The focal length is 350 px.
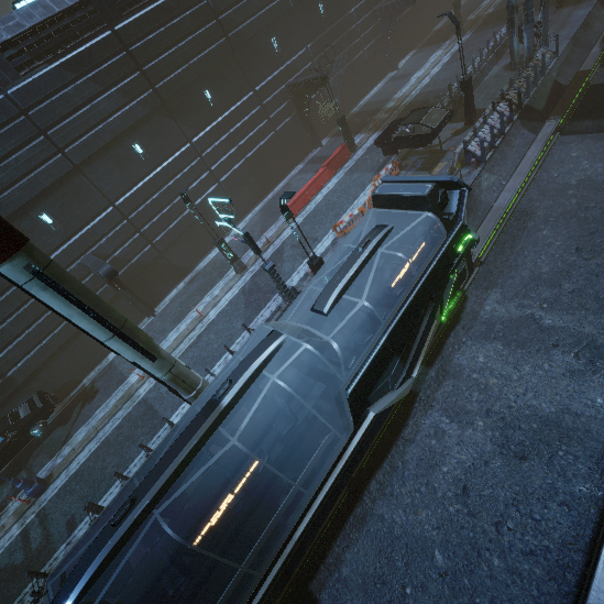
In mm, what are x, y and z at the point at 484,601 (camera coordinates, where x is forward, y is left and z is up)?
(8132, -4378, -7153)

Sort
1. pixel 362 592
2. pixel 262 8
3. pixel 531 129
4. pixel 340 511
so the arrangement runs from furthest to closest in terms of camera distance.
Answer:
pixel 262 8
pixel 531 129
pixel 340 511
pixel 362 592

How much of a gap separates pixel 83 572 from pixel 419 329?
9352mm

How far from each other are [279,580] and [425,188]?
10731 millimetres

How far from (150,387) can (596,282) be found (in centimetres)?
1937

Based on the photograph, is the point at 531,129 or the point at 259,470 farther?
the point at 531,129

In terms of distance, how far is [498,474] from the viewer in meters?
9.60

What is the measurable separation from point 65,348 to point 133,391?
5414 mm

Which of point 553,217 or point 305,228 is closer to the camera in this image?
point 553,217

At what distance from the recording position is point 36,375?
64.3 ft

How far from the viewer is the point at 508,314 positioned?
496 inches

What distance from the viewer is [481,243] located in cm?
1442

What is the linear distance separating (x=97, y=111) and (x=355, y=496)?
2123cm

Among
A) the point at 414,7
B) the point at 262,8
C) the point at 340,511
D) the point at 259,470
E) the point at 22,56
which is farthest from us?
the point at 414,7

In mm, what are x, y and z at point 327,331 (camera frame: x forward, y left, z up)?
(10427, -776, -885)

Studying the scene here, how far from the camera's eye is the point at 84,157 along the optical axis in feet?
61.0

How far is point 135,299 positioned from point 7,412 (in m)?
8.35

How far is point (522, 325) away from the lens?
12.1 m

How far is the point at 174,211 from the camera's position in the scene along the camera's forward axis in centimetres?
2220

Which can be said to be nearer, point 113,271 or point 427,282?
point 427,282

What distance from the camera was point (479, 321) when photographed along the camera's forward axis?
12.9 meters

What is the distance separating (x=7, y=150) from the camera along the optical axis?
54.7 feet

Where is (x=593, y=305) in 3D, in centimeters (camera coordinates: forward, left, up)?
(1137, -986, -11)
